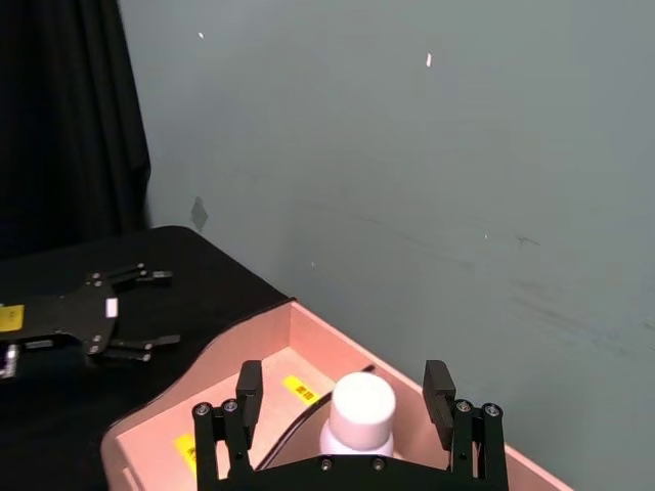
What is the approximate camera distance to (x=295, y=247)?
0.612 metres

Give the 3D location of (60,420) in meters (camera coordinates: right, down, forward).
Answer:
(-0.270, 0.179, 0.407)

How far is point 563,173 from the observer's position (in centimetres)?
32.6

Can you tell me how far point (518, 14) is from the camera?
31.9cm

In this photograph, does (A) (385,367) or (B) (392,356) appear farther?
(B) (392,356)

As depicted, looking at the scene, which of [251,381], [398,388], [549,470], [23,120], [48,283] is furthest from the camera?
[23,120]

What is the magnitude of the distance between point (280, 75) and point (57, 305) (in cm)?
38.0

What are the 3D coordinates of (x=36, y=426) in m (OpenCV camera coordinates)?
(-0.290, 0.181, 0.401)

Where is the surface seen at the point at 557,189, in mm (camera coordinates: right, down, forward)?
(193, -47, 332)

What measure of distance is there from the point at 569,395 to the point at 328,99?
0.404m

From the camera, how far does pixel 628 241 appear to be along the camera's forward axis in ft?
1.003

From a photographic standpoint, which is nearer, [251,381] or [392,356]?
[251,381]

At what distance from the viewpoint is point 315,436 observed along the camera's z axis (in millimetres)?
294

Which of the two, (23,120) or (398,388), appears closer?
(398,388)

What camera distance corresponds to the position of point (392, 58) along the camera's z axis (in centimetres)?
41.0

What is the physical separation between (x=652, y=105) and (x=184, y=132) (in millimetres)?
710

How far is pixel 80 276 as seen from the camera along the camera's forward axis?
65.4 cm

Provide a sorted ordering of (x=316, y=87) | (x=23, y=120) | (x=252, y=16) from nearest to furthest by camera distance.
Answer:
(x=316, y=87), (x=252, y=16), (x=23, y=120)

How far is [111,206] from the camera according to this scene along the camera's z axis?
3.029ft

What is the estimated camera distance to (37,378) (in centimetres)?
45.5

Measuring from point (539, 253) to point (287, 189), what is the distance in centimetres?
35.2

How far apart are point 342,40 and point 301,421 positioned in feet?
1.291

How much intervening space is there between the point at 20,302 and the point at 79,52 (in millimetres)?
657
